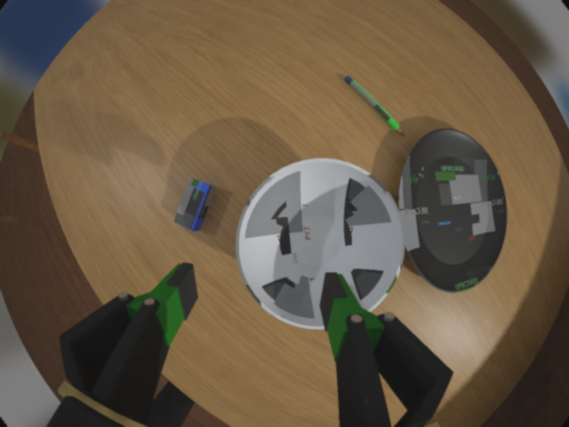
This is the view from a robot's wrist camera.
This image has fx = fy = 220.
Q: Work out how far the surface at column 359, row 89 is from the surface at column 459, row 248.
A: 10.1 in
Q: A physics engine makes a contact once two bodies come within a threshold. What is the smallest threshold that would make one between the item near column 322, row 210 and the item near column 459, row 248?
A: 1.6 in
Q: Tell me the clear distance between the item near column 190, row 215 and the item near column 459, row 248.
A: 8.3 in
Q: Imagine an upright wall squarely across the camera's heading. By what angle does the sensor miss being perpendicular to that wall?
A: 4°
